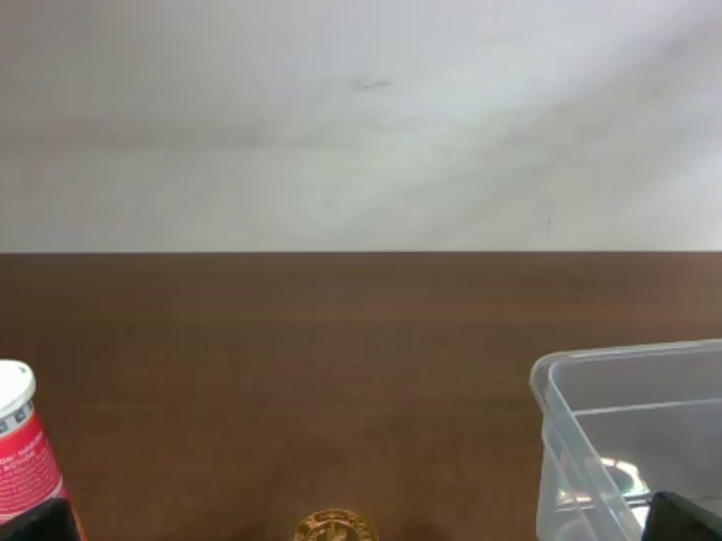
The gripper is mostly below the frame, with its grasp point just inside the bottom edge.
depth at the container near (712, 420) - 12 inches
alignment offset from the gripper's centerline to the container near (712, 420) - 7 inches to the right / 4 inches down
